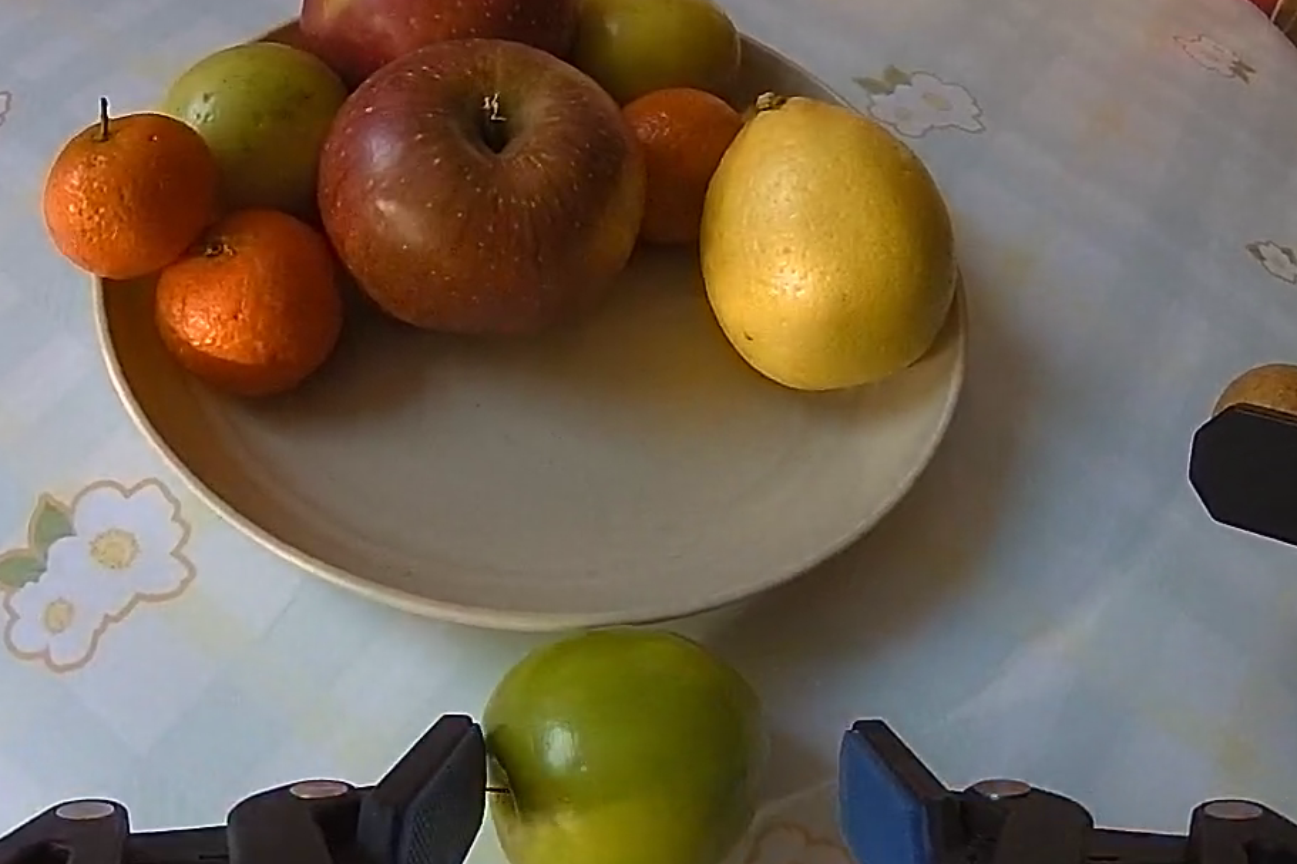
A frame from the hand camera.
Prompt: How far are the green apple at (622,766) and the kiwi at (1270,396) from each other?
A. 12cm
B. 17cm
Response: A. 12cm

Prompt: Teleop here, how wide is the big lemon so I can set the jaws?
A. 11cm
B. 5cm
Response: B. 5cm

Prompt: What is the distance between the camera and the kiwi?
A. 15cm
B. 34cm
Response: A. 15cm

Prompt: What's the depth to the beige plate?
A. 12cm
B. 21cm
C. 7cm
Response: B. 21cm

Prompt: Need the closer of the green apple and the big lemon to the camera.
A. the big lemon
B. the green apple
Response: B. the green apple

